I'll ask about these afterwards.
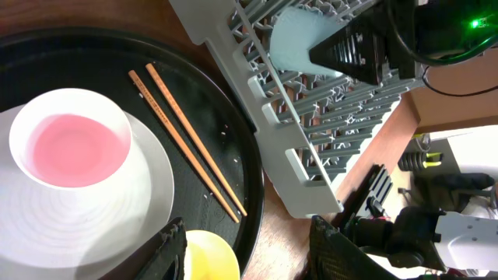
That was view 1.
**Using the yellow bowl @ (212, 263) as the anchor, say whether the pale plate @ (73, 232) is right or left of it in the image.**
Left.

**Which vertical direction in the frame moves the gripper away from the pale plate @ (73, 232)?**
Up.

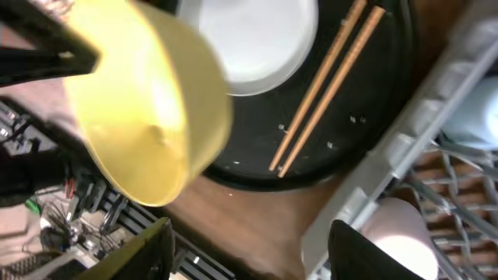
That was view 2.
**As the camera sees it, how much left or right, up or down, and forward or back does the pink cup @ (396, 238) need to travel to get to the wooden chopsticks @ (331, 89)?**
2.9 centimeters left, 15.3 centimeters up and 9.5 centimeters forward.

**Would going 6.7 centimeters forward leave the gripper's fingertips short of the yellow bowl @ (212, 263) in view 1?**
Yes.

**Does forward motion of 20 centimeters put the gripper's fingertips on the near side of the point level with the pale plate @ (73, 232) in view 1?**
No.

